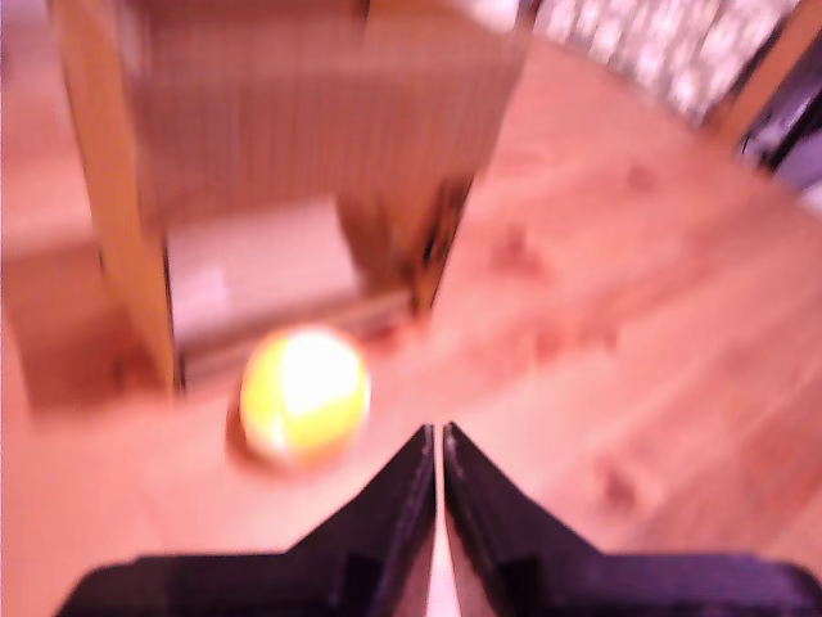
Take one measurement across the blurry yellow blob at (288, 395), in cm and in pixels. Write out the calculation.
Real size: about 5.7 cm
Opposite edges: (240, 395), (369, 395)
Size in the image = 369 - 240 = 129 px
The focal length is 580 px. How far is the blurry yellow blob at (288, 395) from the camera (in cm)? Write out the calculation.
Depth = focal length * real size / size in the image = 580 * 5.7 / 129 = 25.6 cm
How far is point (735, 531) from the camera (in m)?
0.296
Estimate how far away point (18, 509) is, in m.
0.231
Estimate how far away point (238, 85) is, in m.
0.175
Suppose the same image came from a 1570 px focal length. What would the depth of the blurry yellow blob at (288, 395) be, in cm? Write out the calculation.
Depth = focal length * real size / size in the image = 1570 * 5.7 / 129 = 69.4 cm
